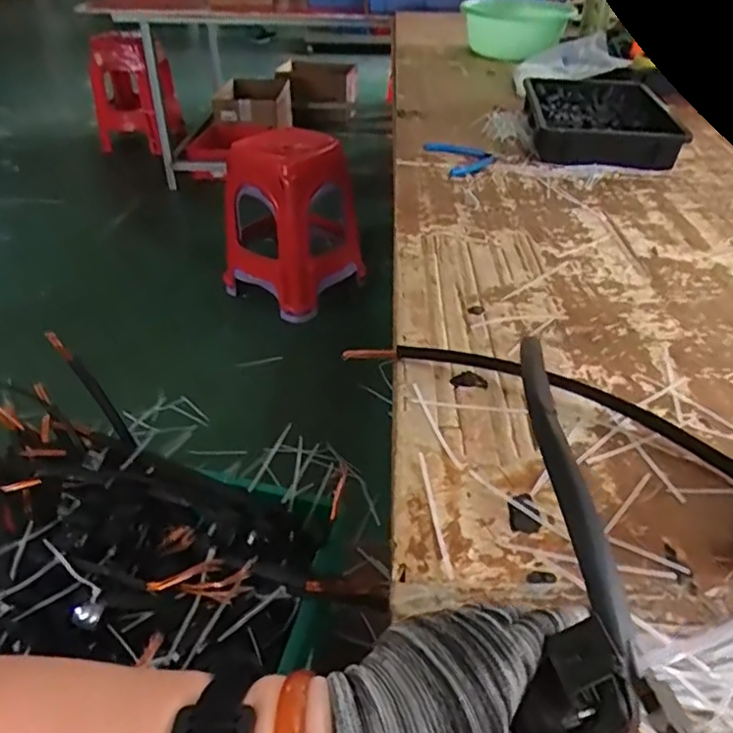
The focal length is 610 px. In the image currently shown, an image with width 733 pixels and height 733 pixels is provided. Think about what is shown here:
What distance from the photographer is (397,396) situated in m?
0.55

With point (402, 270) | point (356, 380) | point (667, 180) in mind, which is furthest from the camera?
point (356, 380)

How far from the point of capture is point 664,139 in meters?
1.00

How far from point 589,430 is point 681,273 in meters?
0.34

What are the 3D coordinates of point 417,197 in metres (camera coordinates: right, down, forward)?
(0.076, -0.253, 0.911)

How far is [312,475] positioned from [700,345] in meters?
0.53

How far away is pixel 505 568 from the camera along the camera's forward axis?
1.351ft

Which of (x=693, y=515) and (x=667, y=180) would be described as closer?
(x=693, y=515)

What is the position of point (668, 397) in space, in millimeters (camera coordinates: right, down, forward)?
(276, 28, 557)

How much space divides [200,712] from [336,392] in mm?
1641

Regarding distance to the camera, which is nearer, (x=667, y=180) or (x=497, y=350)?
(x=497, y=350)

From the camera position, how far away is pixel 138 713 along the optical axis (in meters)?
0.28

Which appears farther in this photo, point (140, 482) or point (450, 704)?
point (140, 482)

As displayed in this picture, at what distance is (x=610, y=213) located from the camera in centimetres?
88.5

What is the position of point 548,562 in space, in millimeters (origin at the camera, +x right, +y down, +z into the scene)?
(124, 134, 416)

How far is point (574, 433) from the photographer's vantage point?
51.8cm

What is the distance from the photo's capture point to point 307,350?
6.113 ft

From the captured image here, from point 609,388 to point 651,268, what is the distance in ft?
0.89

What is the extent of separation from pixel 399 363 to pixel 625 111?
93.6cm

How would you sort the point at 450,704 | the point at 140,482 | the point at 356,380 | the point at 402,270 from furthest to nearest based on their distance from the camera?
the point at 356,380 → the point at 140,482 → the point at 402,270 → the point at 450,704

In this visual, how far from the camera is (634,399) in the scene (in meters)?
0.56

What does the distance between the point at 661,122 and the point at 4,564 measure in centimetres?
128.3

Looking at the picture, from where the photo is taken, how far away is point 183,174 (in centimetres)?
272.2
